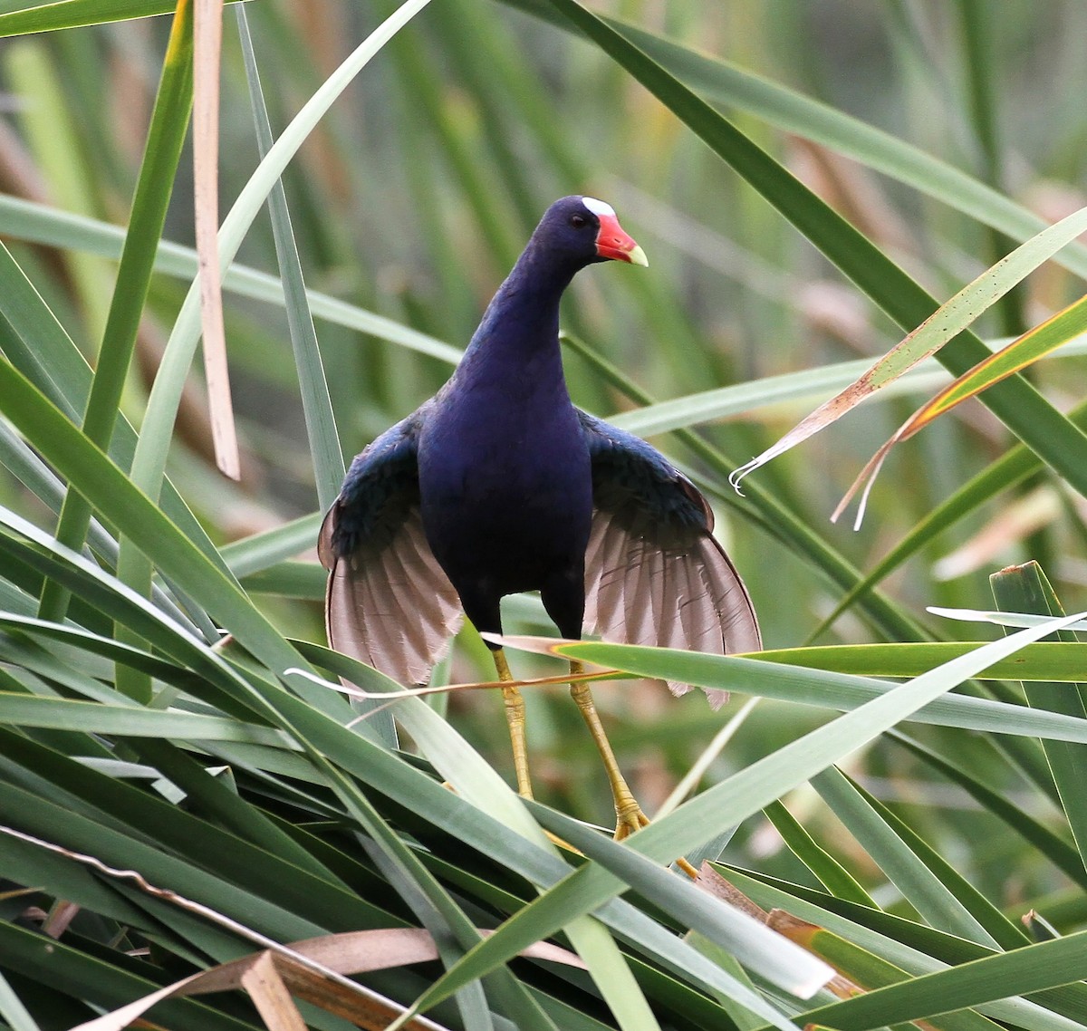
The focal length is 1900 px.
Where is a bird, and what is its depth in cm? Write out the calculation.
Pixel: (527, 509)
Edges: (532, 796), (544, 213)
Apparent span = √((544 - 532)² + (796 - 213)²) = 583 px
Actual span ≈ 30.0 cm
Depth = focal length · actual span / apparent span = 1900 · 30.0 / 583 = 97.8 cm
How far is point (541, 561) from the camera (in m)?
0.963
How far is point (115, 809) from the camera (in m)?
0.746
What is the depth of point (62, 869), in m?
0.727
